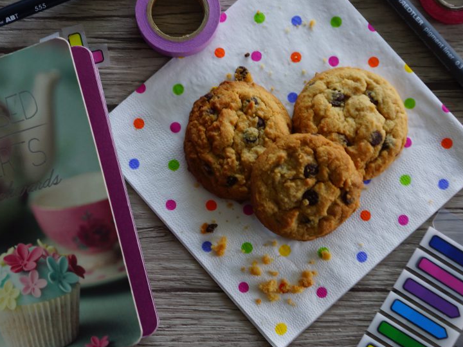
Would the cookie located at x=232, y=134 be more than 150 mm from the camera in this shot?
Yes
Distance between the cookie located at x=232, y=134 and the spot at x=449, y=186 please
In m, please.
Approximately 0.116 m.
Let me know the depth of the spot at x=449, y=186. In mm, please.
The depth is 364 mm.
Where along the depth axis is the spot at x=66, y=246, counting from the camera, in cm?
Depth: 34.3 cm.
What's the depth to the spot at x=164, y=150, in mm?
That's 370 mm.
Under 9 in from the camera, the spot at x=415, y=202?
No
